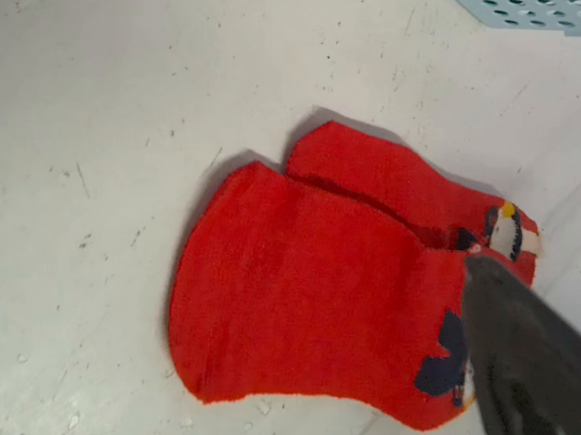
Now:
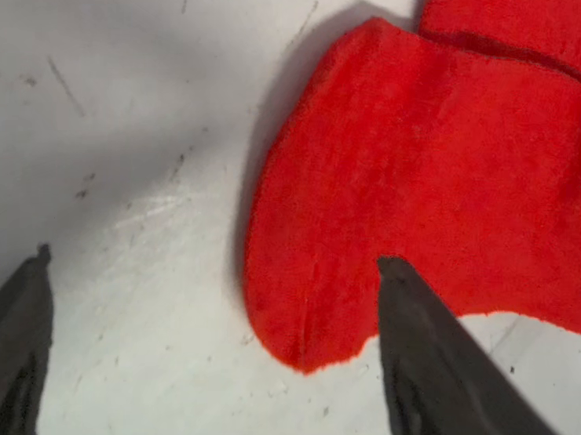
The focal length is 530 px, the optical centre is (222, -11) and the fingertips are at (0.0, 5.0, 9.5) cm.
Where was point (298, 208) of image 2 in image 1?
[204, 279]
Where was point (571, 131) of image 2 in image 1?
[394, 256]
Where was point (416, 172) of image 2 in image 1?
[281, 266]
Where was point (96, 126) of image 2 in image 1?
[95, 205]
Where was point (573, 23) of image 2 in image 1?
[392, 178]
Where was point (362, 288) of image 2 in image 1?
[244, 344]
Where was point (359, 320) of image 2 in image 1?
[243, 369]
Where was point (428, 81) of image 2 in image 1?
[288, 205]
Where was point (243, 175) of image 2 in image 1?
[173, 251]
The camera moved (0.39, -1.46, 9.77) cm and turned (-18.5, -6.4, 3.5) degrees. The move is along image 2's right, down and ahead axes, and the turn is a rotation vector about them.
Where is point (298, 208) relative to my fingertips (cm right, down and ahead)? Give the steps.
In image 1: (204, 279)
Lens distortion: small, but non-square pixels can throw off triangulation
Estimated depth ≈ 12.4 cm
Right of the camera ≈ 1.8 cm
Down from the camera ≈ 4.8 cm
Offset = (right, down, depth) - fingertips = (1.8, 4.8, 12.4) - (0.0, 5.0, 9.5) = (1.8, -0.2, 2.9) cm
Between the fingers? no
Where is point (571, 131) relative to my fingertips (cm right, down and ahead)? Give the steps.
In image 1: (394, 256)
Lens distortion: small
Corrected for the turn = (394, 256) rotated by (18.5, 6.4, -3.5) degrees = (452, 61)
Disparity in x = 452 - 571 = -119 px
Pixels from centre = 452 - 222 = 230 px
Depth = (focal length * move right - pixels from centre * move ahead) / disparity = (530 * 0.39 - 230 * 9.77) / (-119) = (206.7 - 2247.1) / (-119) = -2040.4 / (-119) = 17.1 cm
Right of the camera ≈ 11.3 cm
Down from the camera ≈ 4.3 cm
Offset = (right, down, depth) - fingertips = (11.3, 4.3, 17.1) - (0.0, 5.0, 9.5) = (11.3, -0.7, 7.6) cm
Between the fingers? no
